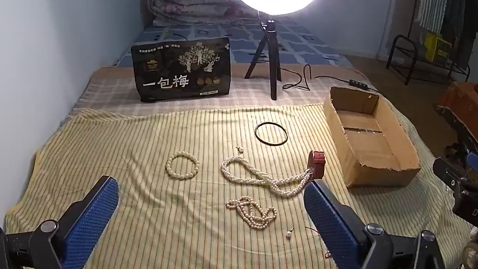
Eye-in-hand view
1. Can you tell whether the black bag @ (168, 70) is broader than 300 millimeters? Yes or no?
No.
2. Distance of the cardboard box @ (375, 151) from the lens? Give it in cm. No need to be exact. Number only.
39
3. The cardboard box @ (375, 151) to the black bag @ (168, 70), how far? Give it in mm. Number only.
521
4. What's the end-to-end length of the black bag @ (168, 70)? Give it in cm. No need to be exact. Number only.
24
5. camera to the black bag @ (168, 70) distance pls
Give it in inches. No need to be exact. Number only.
21
